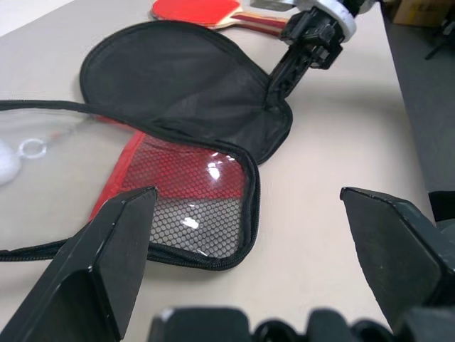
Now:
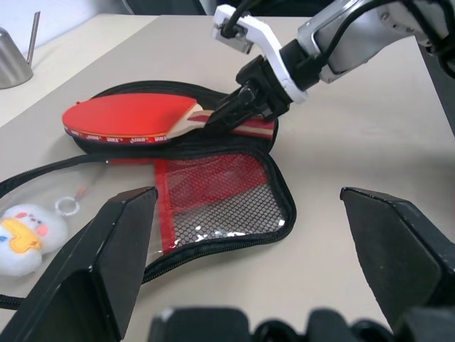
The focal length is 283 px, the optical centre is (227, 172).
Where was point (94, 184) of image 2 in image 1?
[70, 133]
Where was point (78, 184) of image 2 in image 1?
[54, 128]
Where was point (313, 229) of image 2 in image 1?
[265, 271]
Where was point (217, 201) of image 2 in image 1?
[174, 199]
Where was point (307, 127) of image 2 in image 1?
[319, 150]
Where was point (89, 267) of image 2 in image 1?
on the gripper
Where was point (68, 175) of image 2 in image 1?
[49, 116]
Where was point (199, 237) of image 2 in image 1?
hidden
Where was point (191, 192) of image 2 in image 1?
[153, 178]
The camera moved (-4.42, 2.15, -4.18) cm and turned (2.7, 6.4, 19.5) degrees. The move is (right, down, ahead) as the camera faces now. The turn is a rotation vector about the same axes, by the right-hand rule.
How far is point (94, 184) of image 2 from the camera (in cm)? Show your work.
Same point in image 1: (70, 133)
Lens distortion: small
Corrected for the turn = (70, 133) rotated by (-2.7, -6.4, -19.5) degrees = (24, 208)
Disparity in x = 24 - 94 = -70 px
Pixels from centre = 24 - 227 = -203 px
Depth = (focal length · move right - pixels from centre · move ahead) / disparity = (283 · (-4.42) - (-203) · (-4.18)) / (-70) = (-1250.86 - 848.54) / (-70) = -2099.4 / (-70) = 30.0 cm
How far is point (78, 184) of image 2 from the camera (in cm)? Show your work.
Same point in image 1: (54, 128)
Lens distortion: small
Corrected for the turn = (54, 128) rotated by (-2.7, -6.4, -19.5) degrees = (5, 209)
Disparity in x = 5 - 78 = -73 px
Pixels from centre = 5 - 227 = -222 px
Depth = (focal length · move right - pixels from centre · move ahead) / disparity = (283 · (-4.42) - (-222) · (-4.18)) / (-73) = (-1250.86 - 927.96) / (-73) = -2178.82 / (-73) = 29.8 cm
